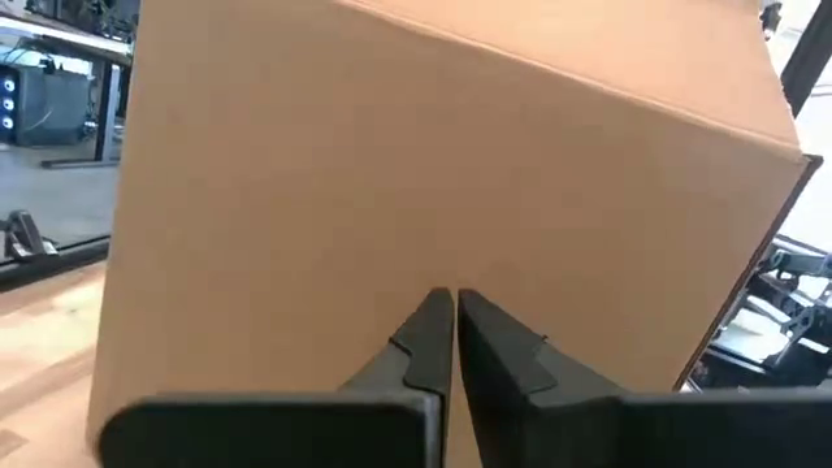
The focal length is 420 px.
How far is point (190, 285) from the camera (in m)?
0.166
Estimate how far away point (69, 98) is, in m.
2.795
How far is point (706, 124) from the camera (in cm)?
12.7
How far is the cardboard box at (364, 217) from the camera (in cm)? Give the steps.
True size: about 23.3 cm
Edge pixels: (117, 217), (780, 217)
Apparent size = 780 - 117 = 663 px
Depth = focal length * true size / apparent size = 420 * 23.3 / 663 = 14.8 cm
